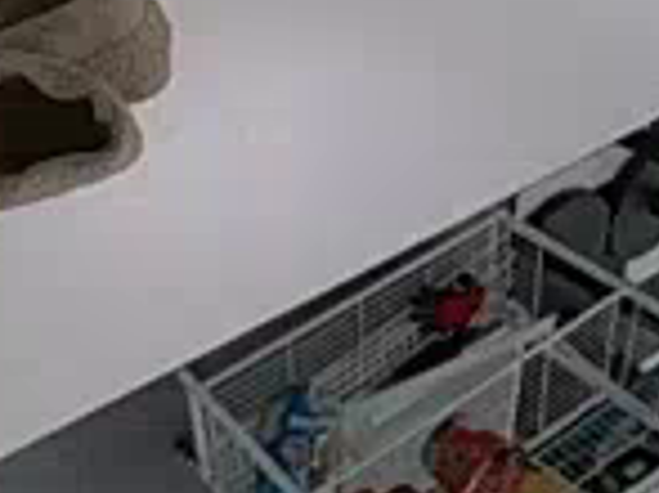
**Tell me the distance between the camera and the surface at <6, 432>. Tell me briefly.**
That's 43 cm.

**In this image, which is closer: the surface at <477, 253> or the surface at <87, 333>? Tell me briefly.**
The surface at <87, 333> is nearer.

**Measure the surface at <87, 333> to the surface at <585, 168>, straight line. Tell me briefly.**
Best guess: 189 cm.

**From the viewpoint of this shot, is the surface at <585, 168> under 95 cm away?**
No

